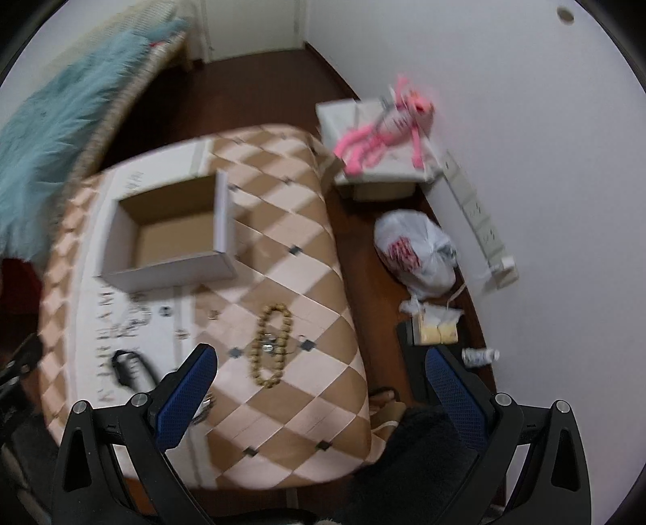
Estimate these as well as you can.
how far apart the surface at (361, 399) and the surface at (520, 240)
543 mm
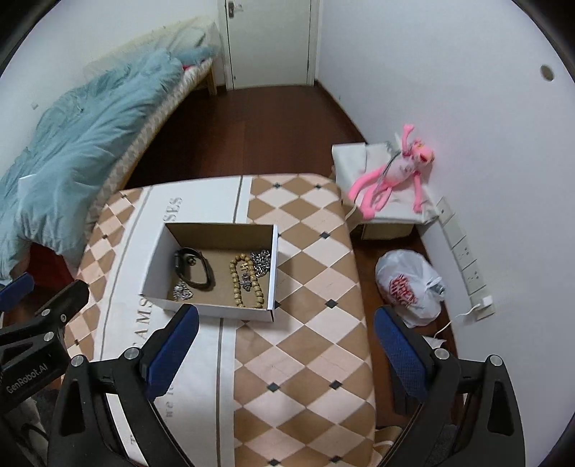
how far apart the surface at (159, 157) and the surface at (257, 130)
697 mm
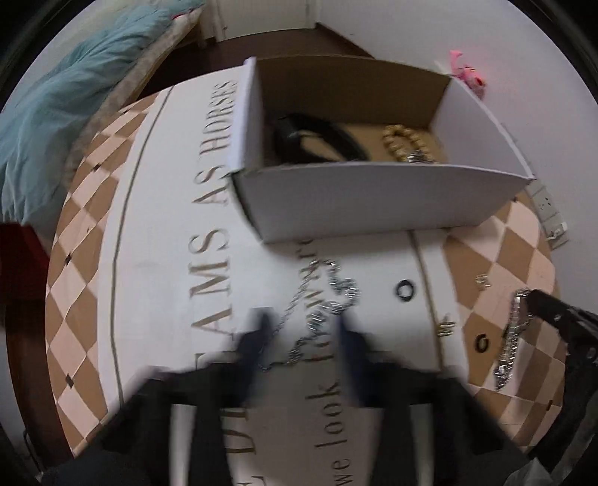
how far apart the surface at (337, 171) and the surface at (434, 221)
95 mm
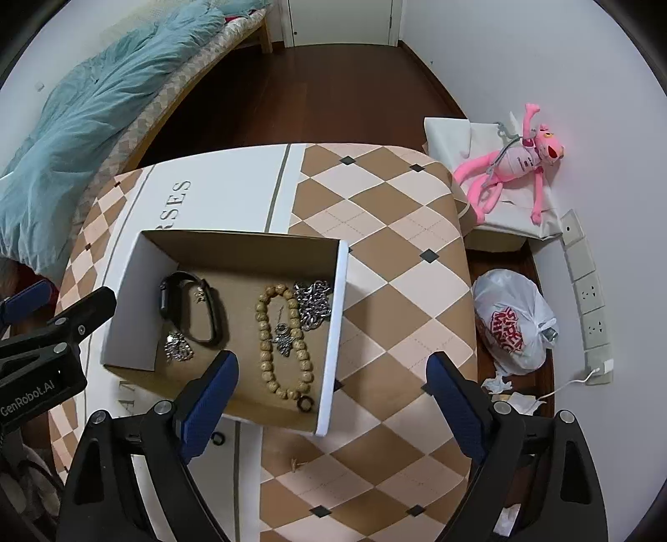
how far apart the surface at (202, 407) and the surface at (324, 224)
207 mm
